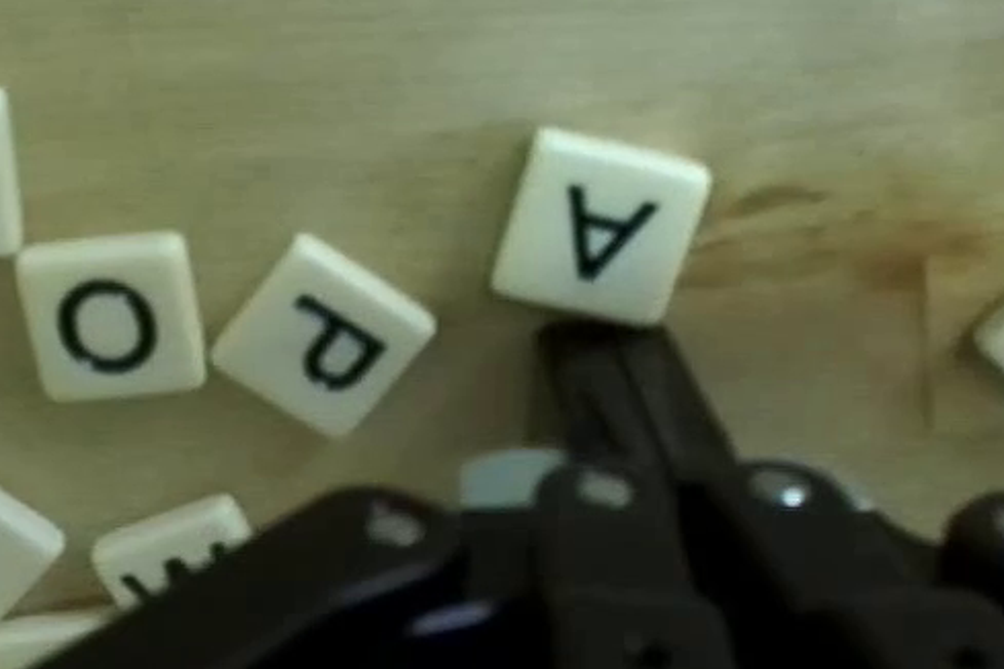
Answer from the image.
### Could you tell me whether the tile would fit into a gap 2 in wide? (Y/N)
Y

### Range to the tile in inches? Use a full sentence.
The picture puts the tile at a depth of 6.3 in.

